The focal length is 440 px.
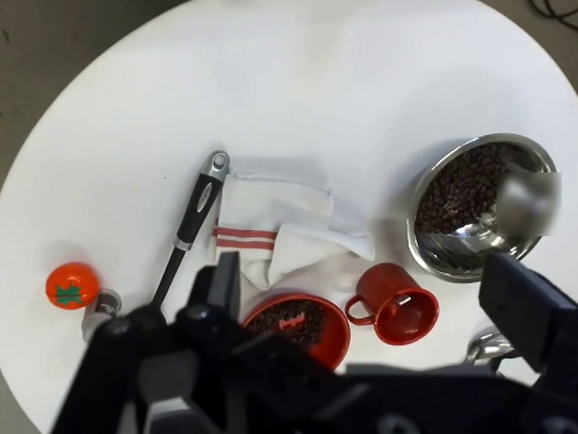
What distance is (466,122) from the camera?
0.586m

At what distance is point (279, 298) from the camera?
565mm

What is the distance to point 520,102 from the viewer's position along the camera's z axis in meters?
0.589

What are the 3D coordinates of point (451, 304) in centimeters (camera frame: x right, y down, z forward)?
(25.3, 13.6, 69.4)

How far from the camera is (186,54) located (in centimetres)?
48.9

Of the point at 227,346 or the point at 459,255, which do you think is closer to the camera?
the point at 227,346

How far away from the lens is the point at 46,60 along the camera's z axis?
1.231m

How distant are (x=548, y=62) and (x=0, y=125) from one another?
1.372m

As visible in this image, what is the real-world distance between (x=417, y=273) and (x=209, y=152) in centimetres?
35.4

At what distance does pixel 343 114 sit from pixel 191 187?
21.0 cm

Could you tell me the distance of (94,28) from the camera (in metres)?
1.223

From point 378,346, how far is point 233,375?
0.645 meters

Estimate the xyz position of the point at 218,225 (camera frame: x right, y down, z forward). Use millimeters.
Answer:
(-91, 11, 563)

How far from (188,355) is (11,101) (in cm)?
143.6

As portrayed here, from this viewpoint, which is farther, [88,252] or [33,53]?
[33,53]

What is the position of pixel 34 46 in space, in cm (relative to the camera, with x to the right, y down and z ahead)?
(-70.9, -47.3, 121.0)

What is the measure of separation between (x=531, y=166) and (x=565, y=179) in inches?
5.84

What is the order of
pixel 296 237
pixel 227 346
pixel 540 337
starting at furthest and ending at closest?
pixel 296 237 → pixel 540 337 → pixel 227 346

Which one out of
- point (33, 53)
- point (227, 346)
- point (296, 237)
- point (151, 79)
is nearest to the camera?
point (227, 346)

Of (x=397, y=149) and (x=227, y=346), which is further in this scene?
(x=397, y=149)

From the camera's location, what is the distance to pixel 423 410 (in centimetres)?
8.6

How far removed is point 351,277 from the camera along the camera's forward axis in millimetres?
634

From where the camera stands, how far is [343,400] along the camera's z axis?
0.264 ft
